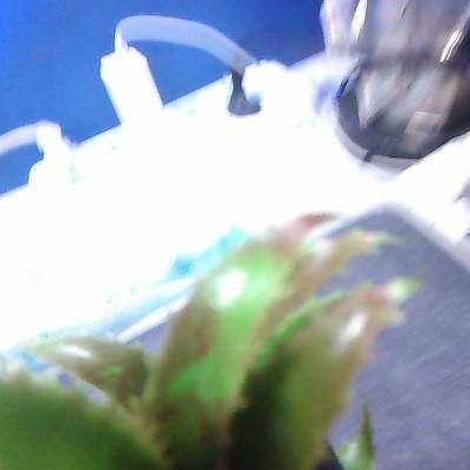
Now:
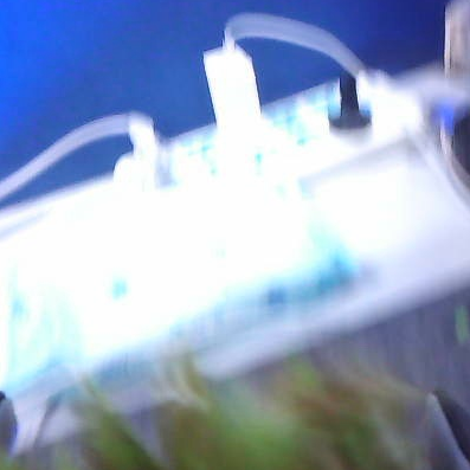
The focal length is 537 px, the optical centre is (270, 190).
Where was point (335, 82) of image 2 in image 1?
[227, 76]
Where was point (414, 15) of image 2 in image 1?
[295, 7]
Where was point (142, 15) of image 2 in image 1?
[35, 29]
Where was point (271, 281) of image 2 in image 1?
[176, 249]
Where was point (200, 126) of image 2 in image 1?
[109, 127]
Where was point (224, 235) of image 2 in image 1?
[131, 216]
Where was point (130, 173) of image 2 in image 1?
[43, 177]
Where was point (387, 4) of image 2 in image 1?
out of view
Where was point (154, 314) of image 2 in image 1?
[70, 291]
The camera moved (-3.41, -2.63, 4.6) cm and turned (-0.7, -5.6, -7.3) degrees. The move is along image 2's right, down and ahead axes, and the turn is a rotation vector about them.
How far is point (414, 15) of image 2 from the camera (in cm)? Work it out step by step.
Match in image 1: (295, 7)
Lens distortion: small
Without the rotation = (295, 7) rotated by (0.7, 5.6, 7.3) degrees = (372, 6)
Shift in x = 372 − 414 = -42 px
Pixels from centre = 372 − 270 = 102 px
Depth = (focal length × move right − pixels from centre × move ahead) ÷ shift = (537 × (-3.41) − 102 × 4.6) ÷ (-42) = (-1831.17 − 469.2) ÷ (-42) = -2300.37 ÷ (-42) = 54.8 cm
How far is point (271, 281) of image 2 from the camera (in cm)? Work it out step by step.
Match in image 1: (176, 249)
Lens distortion: small
Without the rotation = (176, 249) rotated by (0.7, 5.6, 7.3) degrees = (223, 233)
Shift in x = 223 − 271 = -48 px
Pixels from centre = 223 − 270 = -47 px
Depth = (focal length × move right − pixels from centre × move ahead) ÷ shift = (537 × (-3.41) − (-47) × 4.6) ÷ (-48) = (-1831.17 − (-216.2)) ÷ (-48) = -1614.97 ÷ (-48) = 33.6 cm
